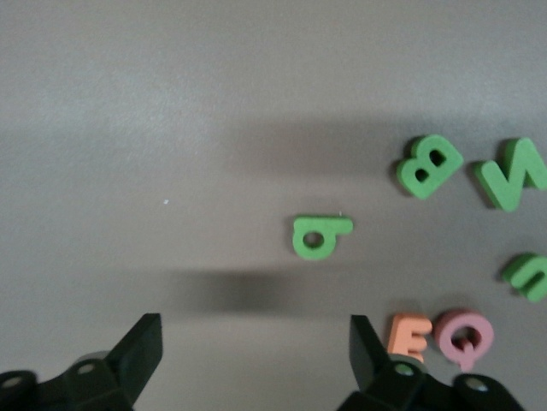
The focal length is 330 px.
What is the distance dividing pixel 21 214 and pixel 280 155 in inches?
5.97

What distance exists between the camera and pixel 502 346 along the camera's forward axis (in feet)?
0.685

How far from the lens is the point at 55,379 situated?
0.108 m

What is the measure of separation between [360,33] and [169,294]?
18.0 cm

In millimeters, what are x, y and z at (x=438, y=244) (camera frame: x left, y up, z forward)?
(-95, -21, 193)

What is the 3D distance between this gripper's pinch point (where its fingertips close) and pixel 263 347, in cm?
5.0

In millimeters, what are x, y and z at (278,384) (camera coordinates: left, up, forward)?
(-1, -113, 213)

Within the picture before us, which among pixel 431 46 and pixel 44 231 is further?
pixel 44 231

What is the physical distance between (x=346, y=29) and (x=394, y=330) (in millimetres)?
172

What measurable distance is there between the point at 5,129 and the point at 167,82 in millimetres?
92

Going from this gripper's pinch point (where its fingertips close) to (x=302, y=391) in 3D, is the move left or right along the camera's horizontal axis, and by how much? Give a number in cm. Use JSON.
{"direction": "right", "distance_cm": 2.7}

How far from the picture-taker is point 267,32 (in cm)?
16.8

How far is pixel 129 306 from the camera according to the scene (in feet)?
0.658

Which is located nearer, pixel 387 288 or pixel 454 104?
pixel 454 104

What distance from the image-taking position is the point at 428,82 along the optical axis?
0.570ft

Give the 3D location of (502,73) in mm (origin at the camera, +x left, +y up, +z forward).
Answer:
(-119, 71, 173)

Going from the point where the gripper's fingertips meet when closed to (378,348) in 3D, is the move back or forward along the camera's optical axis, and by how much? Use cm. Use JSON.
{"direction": "back", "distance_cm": 4.5}

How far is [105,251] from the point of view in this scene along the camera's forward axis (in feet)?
0.633

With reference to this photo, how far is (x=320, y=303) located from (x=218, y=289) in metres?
0.062

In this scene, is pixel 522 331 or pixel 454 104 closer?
pixel 454 104

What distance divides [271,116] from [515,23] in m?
0.133

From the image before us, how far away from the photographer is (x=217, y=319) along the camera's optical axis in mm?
203

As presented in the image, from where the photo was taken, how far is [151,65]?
0.561 feet

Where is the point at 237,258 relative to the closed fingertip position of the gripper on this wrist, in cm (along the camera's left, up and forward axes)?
(1.3, 3.4, 3.0)

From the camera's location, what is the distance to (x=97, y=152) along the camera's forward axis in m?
0.181
